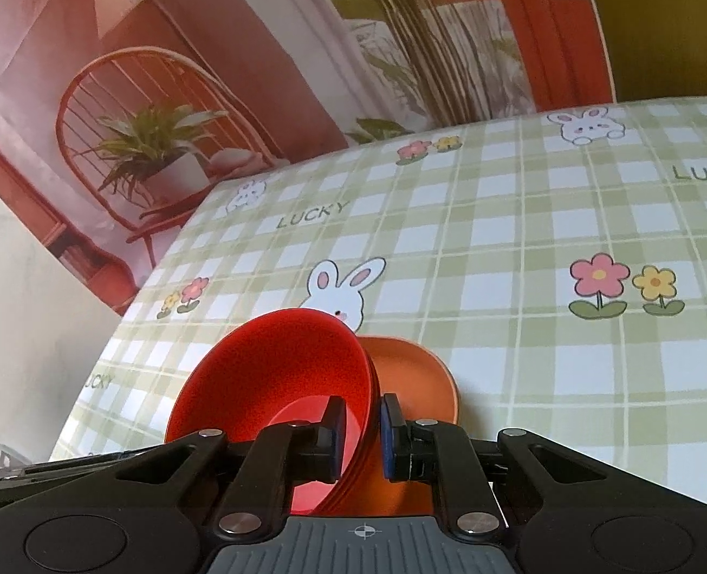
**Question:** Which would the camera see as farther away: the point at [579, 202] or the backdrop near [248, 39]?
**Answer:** backdrop near [248, 39]

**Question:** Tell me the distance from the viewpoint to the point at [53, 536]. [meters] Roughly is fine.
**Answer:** 0.04

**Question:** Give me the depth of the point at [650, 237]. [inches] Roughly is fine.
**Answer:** 9

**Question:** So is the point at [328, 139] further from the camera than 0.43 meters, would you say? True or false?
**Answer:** True

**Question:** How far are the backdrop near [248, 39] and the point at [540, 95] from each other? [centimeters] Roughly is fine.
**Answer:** 38

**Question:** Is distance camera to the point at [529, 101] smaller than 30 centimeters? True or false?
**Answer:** False

